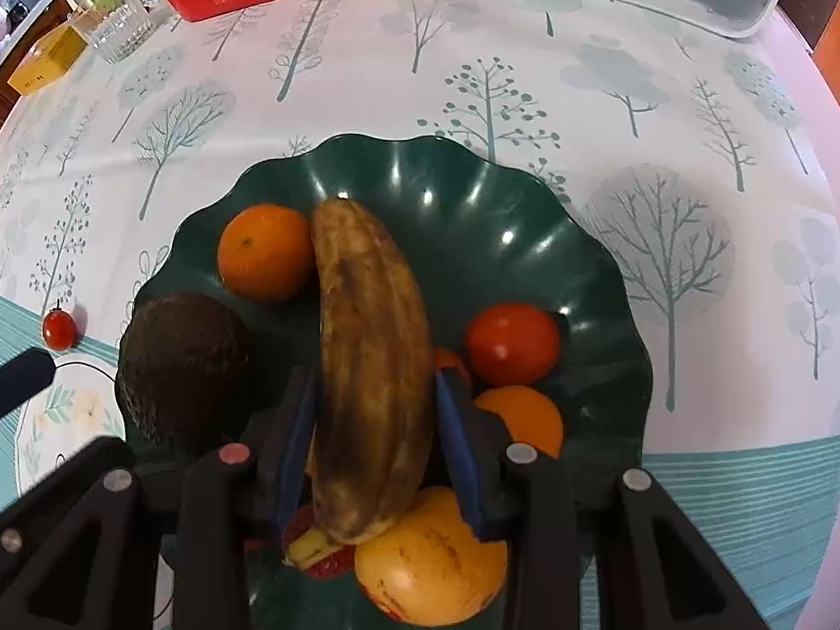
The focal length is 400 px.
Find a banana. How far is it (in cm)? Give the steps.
Position in the image: (377, 356)
Opposite edges: (321, 371), (432, 370)
Apparent size = √((432 − 321)² + (371 − 370)²) = 111 px
True size ≈ 3.3 cm
Depth = focal length × true size ÷ apparent size = 400 × 3.3 ÷ 111 = 11.9 cm
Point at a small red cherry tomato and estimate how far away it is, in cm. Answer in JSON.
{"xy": [511, 341], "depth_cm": 13.6}
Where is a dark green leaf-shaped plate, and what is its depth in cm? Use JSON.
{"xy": [482, 232], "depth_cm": 16.6}
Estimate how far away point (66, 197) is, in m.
0.278
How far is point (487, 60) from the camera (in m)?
0.220
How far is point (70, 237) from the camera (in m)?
0.258
